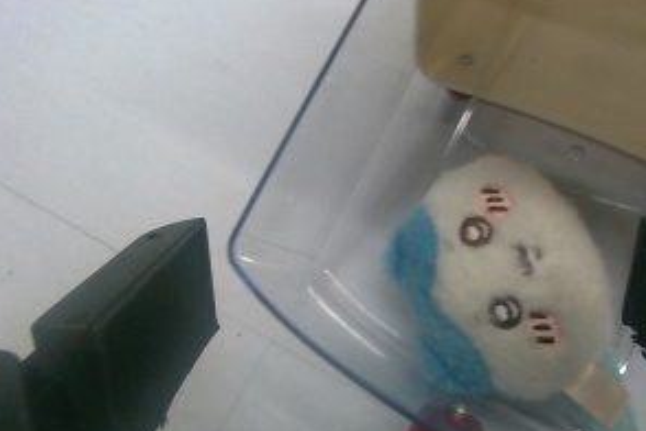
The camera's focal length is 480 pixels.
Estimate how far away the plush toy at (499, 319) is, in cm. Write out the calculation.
True size ≈ 5.0 cm
Edge pixels: (420, 347), (607, 283)
Size in pixels = √((607 − 420)² + (347 − 283)²) = 198 px
Depth = focal length × true size ÷ size in pixels = 480 × 5.0 ÷ 198 = 12.1 cm
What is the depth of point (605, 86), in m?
0.162
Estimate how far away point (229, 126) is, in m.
0.191
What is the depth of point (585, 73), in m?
0.165
